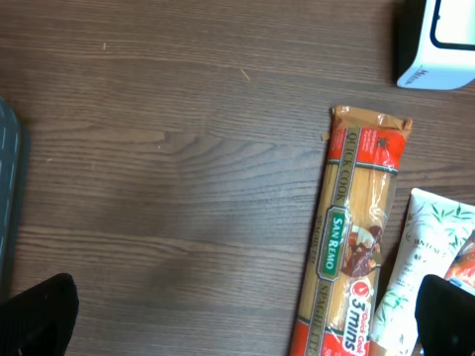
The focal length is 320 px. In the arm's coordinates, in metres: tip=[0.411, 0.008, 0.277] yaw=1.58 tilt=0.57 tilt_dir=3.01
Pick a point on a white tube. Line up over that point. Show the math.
White tube: at (442, 219)
Going straight down, the gripper lands at: (219, 233)
Offset right in the image ≈ 0.245 m
Offset up in the image ≈ 0.020 m
Image right, in the arm's axes = (cos(yaw), sin(yaw)) = (cos(1.58), sin(1.58)) = (-0.009, 1.000)
Image up, in the arm's axes = (-sin(yaw), cos(yaw)) = (-1.000, -0.009)
Move = offset right × image right + offset up × image up = 0.245 × (-0.009, 1.000) + 0.020 × (-1.000, -0.009) = (-0.022, 0.245) m
Goal = tip + move = (0.411, 0.008) + (-0.022, 0.245) = (0.389, 0.253) m
Length of the move = √((-0.022)² + 0.245²) = 0.246 m
Lined up to begin with (within 0.02 m)? 0.246 ≥ 0.02, so no
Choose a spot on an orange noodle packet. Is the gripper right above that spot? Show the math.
Orange noodle packet: at (370, 133)
Going straight down, the gripper lands at: (219, 233)
Offset right in the image ≈ 0.165 m
Offset up in the image ≈ 0.113 m
Image right, in the arm's axes = (cos(yaw), sin(yaw)) = (cos(1.58), sin(1.58)) = (-0.009, 1.000)
Image up, in the arm's axes = (-sin(yaw), cos(yaw)) = (-1.000, -0.009)
Move = offset right × image right + offset up × image up = 0.165 × (-0.009, 1.000) + 0.113 × (-1.000, -0.009) = (-0.114, 0.164) m
Goal = tip + move = (0.411, 0.008) + (-0.114, 0.164) = (0.297, 0.172) m
Length of the move = √((-0.114)² + 0.164²) = 0.200 m
Lined up (within 0.02 m)? 0.200 ≥ 0.02, so no
